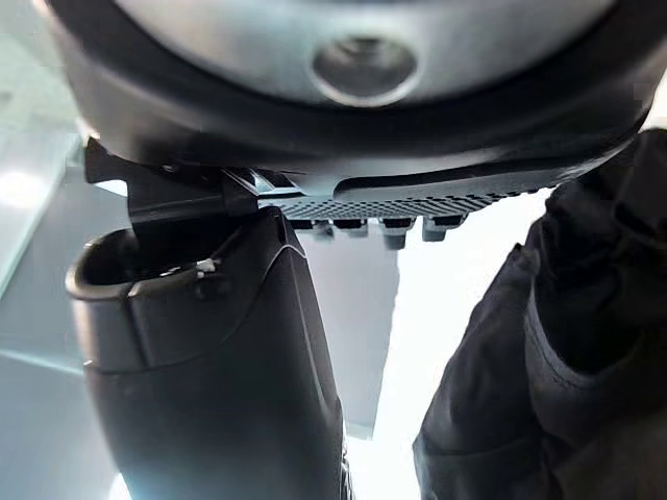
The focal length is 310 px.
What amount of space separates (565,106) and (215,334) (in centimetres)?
7.0

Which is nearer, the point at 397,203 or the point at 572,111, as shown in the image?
the point at 572,111

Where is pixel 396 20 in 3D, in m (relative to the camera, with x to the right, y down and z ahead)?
(0.007, -0.031, 0.041)

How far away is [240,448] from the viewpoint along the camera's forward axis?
0.198 feet

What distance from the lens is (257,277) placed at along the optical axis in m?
0.062

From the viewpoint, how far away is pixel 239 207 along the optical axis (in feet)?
0.210

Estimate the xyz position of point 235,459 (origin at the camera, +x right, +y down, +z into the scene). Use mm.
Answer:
(-20, 40, 61)

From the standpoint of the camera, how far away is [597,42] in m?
0.045

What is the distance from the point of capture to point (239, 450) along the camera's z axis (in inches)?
2.38

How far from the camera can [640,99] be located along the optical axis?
50 millimetres

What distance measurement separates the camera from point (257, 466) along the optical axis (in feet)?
0.206

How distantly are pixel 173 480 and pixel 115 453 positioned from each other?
13 mm

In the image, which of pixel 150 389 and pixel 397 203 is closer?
pixel 150 389

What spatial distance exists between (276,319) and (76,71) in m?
0.052

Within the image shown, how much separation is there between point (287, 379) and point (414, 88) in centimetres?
5.9

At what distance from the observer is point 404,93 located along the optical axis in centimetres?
5.0

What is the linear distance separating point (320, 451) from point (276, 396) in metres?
0.019

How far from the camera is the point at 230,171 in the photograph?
0.207 ft

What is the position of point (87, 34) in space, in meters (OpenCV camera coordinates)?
(-0.035, -0.031, 0.043)

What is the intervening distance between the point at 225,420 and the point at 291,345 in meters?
0.018
